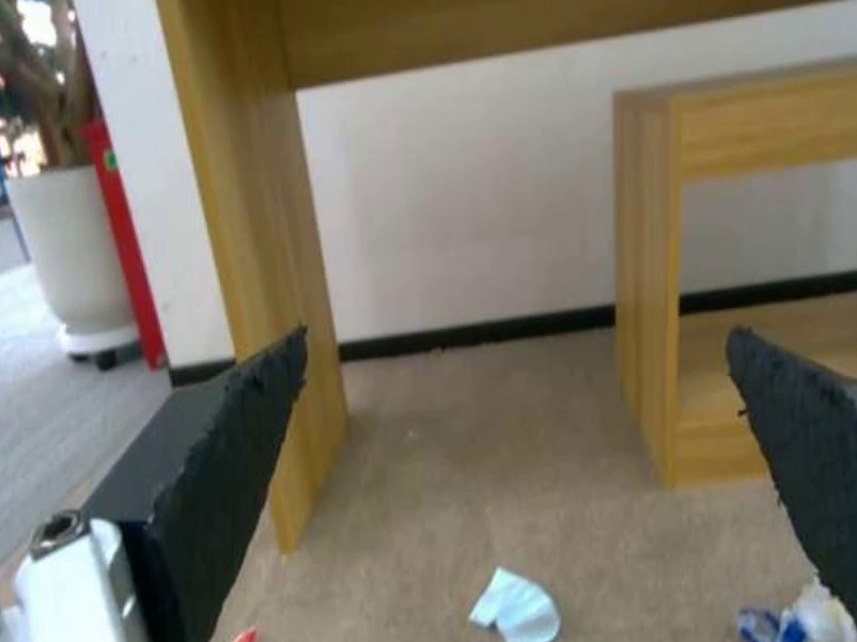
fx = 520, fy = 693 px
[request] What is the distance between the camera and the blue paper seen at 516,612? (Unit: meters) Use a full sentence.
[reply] The camera is separated from the blue paper seen at 516,612 by 0.686 meters.
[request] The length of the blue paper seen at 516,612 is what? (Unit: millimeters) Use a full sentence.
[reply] Lengthwise, the blue paper seen at 516,612 comes in at around 111 millimeters.
